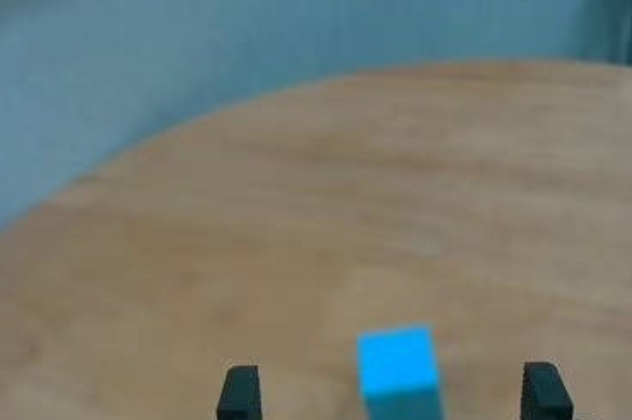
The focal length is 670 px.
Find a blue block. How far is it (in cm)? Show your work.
Location: (400, 381)
Endpoints: (360, 386), (438, 374)
Apparent size = √((438 - 360)² + (386 - 374)²) = 79 px
True size ≈ 3.0 cm
Depth = focal length · true size / apparent size = 670 · 3.0 / 79 = 25.4 cm
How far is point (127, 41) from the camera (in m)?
0.478
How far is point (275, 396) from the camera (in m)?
0.299
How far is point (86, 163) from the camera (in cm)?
48.0
